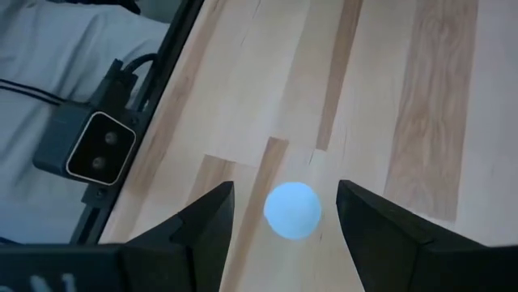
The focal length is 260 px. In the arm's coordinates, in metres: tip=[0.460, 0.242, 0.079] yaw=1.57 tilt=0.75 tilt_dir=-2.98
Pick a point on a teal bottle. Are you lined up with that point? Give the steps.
Teal bottle: pixel (291, 210)
Spot straight below the gripper: (289, 198)
Gap right in the image ≈ 0.000 m
Gap up in the image ≈ -0.005 m
Image right, in the arm's axes = (cos(yaw), sin(yaw)) = (cos(1.57), sin(1.57)) = (0.001, 1.000)
Image up, in the arm's axes = (-sin(yaw), cos(yaw)) = (-1.000, 0.001)
Move = gap right × image right + gap up × image up = 0.000 × (0.001, 1.000) + (-0.005) × (-1.000, 0.001) = (0.005, 0.000) m
New position = tip + move = (0.460, 0.242) + (0.005, 0.000) = (0.465, 0.242) m
Distance to move = √(0.005² + 0.000²) = 0.005 m
Lined up (within 0.02 m)? 0.005 < 0.02, so yes
